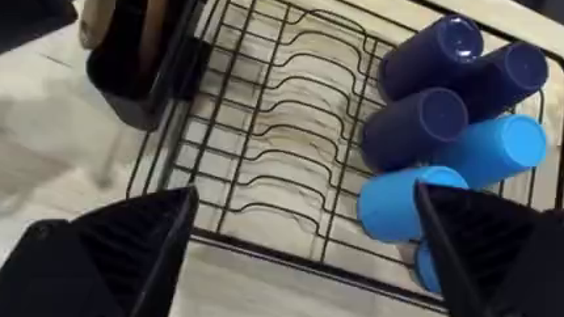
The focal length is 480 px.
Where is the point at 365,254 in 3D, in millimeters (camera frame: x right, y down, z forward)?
(92, 107, 529)

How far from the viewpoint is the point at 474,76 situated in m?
0.514

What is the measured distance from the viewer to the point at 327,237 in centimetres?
52.1

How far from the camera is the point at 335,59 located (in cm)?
57.6

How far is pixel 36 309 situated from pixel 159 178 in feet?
1.212

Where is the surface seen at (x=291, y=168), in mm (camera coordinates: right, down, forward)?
(11, 11, 532)

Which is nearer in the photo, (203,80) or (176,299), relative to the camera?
(176,299)

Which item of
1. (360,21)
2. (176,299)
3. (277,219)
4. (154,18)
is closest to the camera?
(154,18)

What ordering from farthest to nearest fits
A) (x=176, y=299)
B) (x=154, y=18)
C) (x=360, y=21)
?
(x=360, y=21)
(x=176, y=299)
(x=154, y=18)

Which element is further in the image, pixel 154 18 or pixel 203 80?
pixel 203 80

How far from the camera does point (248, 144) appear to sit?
525 mm

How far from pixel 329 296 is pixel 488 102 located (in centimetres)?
27.2

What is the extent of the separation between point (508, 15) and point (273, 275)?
0.486 meters

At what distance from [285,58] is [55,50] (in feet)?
0.797

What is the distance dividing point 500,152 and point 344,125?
173 mm

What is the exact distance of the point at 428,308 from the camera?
1.754 feet

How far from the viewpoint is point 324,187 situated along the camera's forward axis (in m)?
0.536

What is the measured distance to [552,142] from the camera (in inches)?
24.72

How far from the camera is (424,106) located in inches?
17.50

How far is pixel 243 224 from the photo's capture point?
50.5 cm

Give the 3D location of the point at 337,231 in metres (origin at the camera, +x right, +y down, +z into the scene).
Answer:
(0.062, 0.080, 0.528)

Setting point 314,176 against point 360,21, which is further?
point 360,21

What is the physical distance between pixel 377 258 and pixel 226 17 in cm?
32.3
